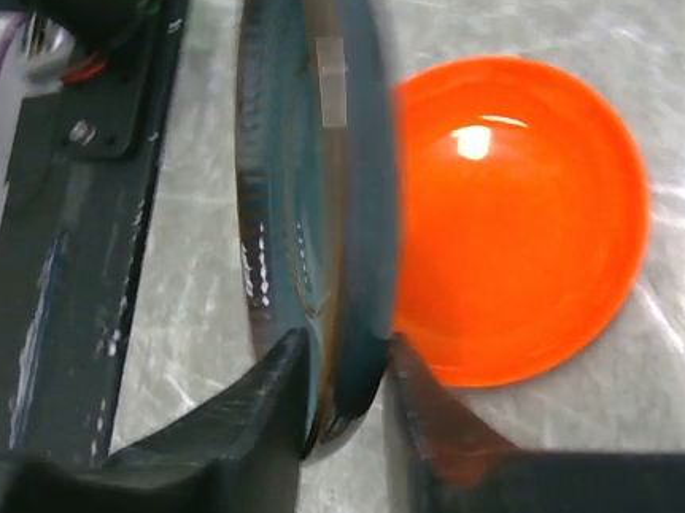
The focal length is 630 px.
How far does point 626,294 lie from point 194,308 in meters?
0.23

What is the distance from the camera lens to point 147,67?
15.62 inches

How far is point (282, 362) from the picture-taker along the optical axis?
4.59 inches

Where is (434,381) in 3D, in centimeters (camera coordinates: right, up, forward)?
(1.6, -2.1, 10.6)

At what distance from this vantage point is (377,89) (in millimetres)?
106

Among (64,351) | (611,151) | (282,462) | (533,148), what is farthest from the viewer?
(64,351)

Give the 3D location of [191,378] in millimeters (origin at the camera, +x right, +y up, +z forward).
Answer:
(-83, -67, 345)

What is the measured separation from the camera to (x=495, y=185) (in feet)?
0.94

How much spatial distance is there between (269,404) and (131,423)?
292 millimetres

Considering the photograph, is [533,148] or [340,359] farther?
[533,148]

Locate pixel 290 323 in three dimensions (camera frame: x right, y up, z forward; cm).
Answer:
(-1.6, -2.1, 19.3)

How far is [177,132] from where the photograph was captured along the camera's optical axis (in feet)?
1.27

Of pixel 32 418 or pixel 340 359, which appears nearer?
pixel 340 359

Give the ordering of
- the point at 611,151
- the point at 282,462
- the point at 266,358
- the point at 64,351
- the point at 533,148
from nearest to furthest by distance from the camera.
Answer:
the point at 282,462 → the point at 266,358 → the point at 611,151 → the point at 533,148 → the point at 64,351

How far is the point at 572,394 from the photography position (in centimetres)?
25.9

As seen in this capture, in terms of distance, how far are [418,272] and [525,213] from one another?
55mm

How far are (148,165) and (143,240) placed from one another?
46mm

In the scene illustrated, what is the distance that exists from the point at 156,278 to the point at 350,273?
0.945ft

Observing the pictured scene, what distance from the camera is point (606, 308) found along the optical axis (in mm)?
245

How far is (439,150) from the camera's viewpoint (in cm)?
30.2

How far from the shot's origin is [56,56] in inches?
16.97

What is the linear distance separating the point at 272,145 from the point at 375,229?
10.0 cm

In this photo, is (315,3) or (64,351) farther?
(64,351)
